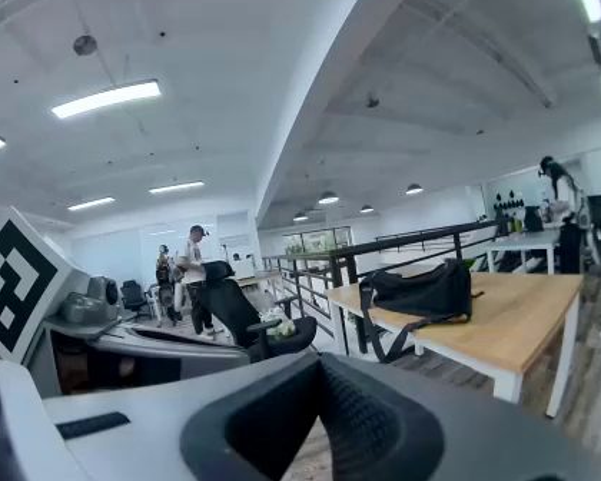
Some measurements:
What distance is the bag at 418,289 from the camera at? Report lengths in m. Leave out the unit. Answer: 0.699
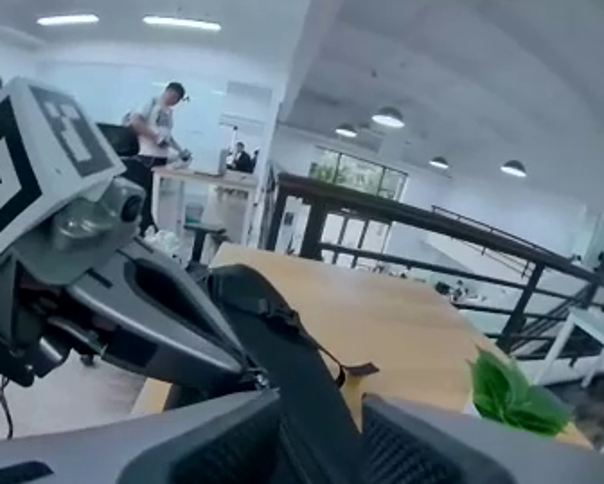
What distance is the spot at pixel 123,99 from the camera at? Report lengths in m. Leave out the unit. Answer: 4.226
